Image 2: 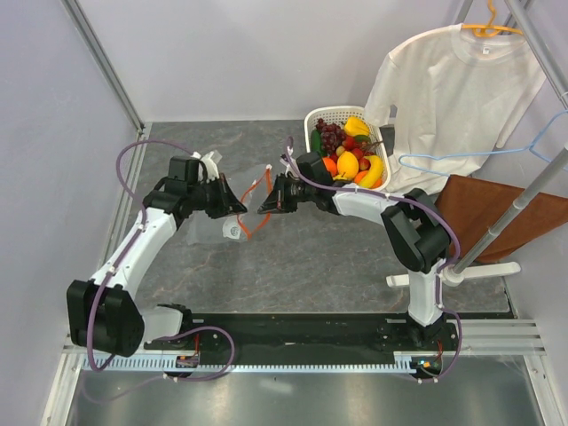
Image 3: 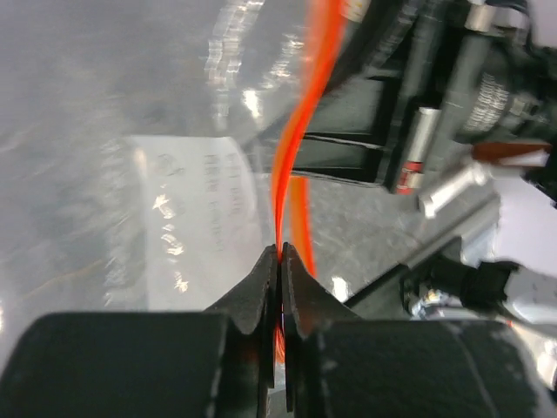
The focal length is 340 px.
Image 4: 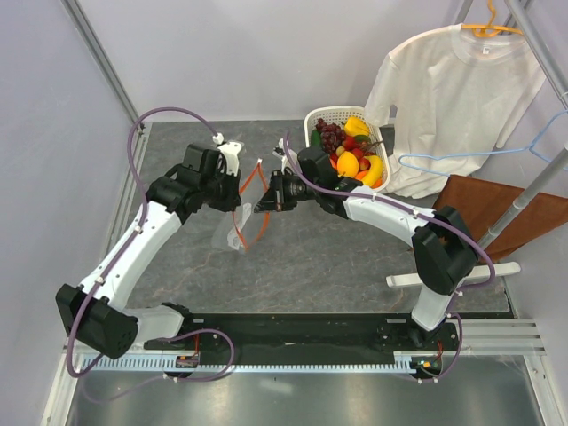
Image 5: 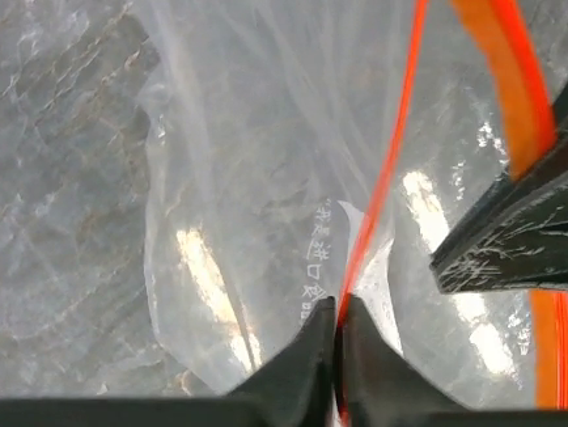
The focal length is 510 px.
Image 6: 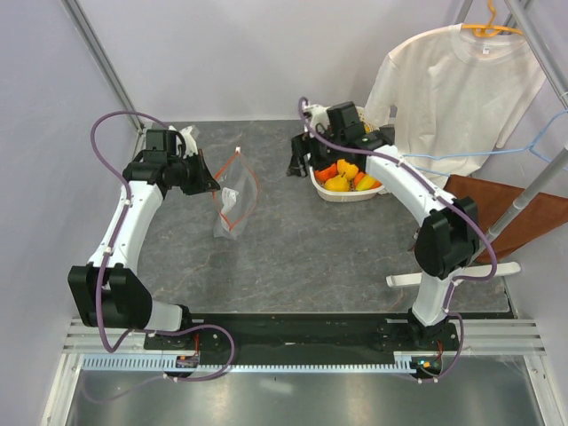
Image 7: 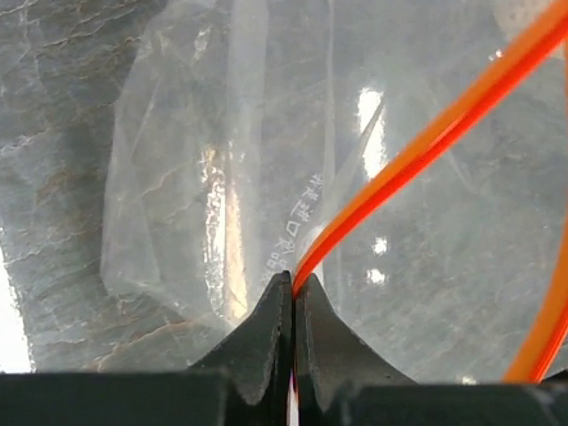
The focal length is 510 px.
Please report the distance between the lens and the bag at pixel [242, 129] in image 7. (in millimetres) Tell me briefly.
Its depth is about 332mm.

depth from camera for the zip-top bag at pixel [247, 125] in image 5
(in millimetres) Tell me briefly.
340mm from the camera.

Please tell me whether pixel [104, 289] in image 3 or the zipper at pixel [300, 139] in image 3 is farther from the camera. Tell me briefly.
The farther one is pixel [104, 289] in image 3.

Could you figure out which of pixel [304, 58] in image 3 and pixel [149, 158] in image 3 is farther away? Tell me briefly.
Pixel [304, 58] in image 3.

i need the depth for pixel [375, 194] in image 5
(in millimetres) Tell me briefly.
Pixel [375, 194] in image 5 sits about 346mm away.

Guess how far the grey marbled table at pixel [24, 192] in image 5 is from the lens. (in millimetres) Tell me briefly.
340mm or so.

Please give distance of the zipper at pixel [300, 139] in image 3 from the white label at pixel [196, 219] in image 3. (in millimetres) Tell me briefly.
About 148mm apart.

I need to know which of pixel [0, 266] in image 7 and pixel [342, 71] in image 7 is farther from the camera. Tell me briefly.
It would be pixel [342, 71] in image 7.

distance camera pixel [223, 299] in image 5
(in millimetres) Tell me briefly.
348mm from the camera.

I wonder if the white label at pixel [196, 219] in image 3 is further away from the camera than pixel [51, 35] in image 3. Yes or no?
Yes.

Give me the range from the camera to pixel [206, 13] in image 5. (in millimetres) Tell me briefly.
335mm or so.

